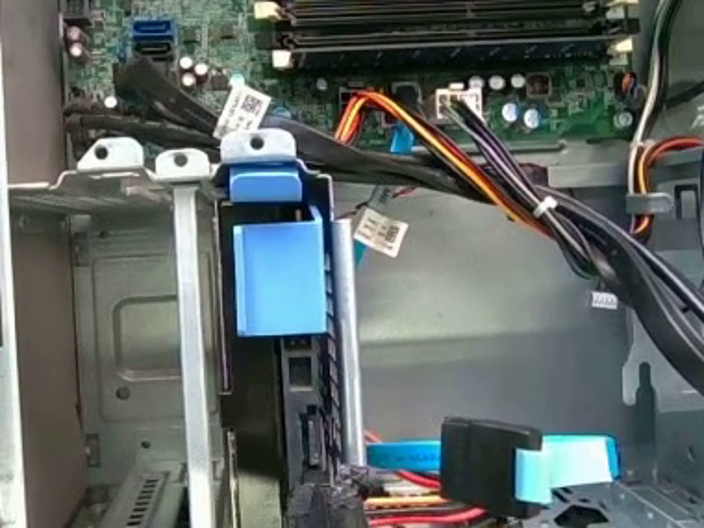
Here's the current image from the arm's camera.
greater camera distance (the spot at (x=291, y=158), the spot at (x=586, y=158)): the spot at (x=586, y=158)
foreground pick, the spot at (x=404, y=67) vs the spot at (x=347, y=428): the spot at (x=347, y=428)
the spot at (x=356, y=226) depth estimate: 10.8 inches
